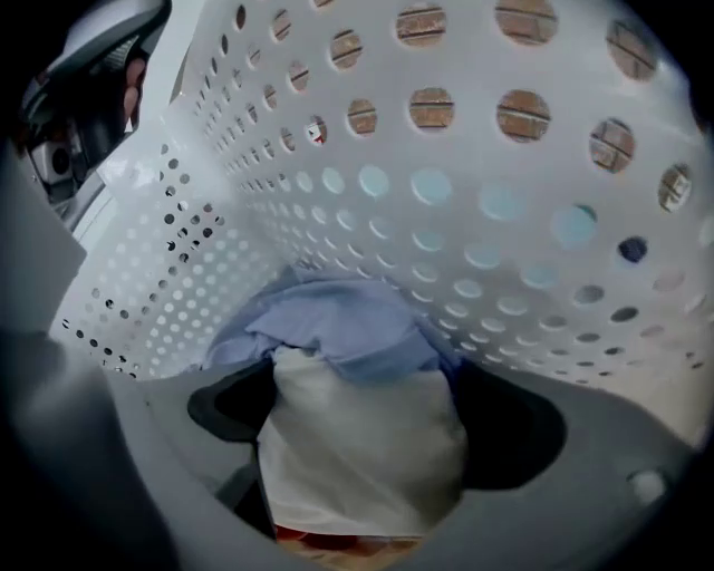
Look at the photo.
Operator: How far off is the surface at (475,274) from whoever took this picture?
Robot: The surface at (475,274) has a depth from the camera of 0.046 m.
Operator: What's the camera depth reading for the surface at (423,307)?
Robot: Relative to the camera, the surface at (423,307) sits at a depth of 0.078 m.
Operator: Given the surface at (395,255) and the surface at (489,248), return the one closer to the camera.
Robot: Comparing the surface at (395,255) with the surface at (489,248), the nearer to the camera is the surface at (489,248).
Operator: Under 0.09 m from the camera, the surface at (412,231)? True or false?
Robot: true
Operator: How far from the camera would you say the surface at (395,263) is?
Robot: The picture puts the surface at (395,263) at a depth of 0.067 m.
